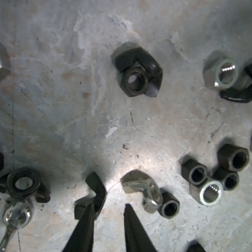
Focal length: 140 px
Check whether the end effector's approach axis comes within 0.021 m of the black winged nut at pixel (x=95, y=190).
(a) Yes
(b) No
(a)
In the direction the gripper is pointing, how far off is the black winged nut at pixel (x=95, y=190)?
1.7 cm.
